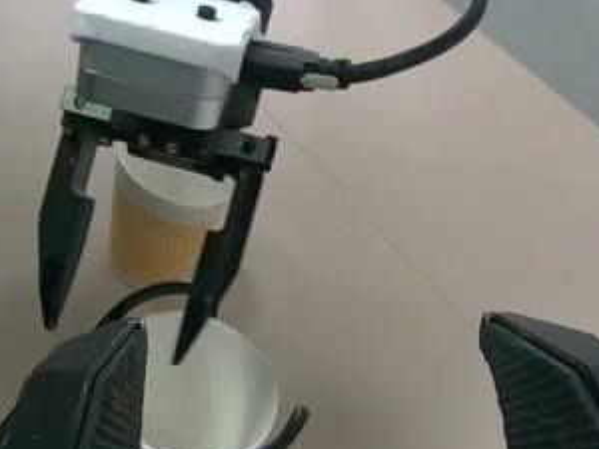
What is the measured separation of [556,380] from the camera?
8.4cm

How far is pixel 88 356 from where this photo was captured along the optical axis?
0.08m

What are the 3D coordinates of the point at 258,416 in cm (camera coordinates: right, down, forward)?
(-1.7, 7.8, 32.0)

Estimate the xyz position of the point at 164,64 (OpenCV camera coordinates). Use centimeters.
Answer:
(-4.2, -5.0, 24.5)

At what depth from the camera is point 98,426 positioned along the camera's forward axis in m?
0.07

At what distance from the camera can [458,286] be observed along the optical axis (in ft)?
1.98

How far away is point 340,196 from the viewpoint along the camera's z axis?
62.9 centimetres

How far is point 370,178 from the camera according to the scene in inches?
26.11

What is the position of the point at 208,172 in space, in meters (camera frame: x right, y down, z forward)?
(-0.036, -0.021, 0.312)

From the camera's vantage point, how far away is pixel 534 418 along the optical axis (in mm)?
91

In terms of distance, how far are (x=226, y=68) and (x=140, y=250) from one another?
0.23 meters

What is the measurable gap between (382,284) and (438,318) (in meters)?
0.05

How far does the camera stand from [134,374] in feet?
0.31

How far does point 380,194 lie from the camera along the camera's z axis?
2.139ft
